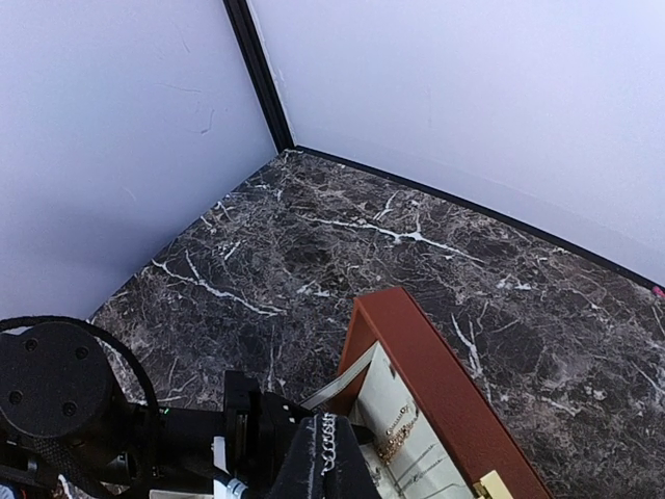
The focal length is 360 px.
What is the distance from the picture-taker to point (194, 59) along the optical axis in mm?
540

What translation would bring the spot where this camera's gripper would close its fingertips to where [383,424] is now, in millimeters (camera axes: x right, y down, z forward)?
(37, 56, 106)

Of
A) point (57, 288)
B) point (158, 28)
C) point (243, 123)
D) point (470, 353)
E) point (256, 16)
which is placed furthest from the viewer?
point (243, 123)

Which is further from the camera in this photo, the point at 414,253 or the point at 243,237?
the point at 243,237

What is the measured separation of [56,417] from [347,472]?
0.120 meters

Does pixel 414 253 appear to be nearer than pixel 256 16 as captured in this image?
Yes

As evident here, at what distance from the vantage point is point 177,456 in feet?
0.548

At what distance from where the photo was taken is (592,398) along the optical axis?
0.270 metres

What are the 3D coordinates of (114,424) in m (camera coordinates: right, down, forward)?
(-0.094, 0.078, 0.129)

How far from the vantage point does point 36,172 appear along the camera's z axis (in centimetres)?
41.4

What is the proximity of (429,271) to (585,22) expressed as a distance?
34.4 centimetres

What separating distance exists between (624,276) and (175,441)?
0.514 m

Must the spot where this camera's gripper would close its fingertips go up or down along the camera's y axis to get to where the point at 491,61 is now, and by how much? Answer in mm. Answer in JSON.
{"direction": "up", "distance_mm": 271}

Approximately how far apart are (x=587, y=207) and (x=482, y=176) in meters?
0.158

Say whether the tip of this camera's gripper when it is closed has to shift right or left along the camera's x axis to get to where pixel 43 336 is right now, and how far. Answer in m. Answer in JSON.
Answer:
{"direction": "left", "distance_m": 0.129}

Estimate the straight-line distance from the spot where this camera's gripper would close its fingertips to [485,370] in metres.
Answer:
0.299

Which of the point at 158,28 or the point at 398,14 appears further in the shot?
the point at 158,28

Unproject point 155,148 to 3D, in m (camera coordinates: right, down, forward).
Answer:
(-0.292, -0.178, 0.558)

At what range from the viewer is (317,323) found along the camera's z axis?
41.8 cm

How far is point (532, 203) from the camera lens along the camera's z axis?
432 millimetres

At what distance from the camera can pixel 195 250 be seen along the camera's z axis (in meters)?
0.564

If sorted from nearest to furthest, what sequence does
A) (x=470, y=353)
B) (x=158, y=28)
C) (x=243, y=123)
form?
(x=470, y=353) < (x=158, y=28) < (x=243, y=123)

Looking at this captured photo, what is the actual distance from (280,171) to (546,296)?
501 millimetres

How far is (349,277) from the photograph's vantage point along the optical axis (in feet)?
1.495

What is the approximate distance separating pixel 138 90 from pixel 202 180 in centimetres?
21.8

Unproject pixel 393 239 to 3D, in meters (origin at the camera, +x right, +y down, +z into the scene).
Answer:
(0.097, -0.015, 0.481)

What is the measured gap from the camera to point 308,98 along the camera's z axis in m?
0.622
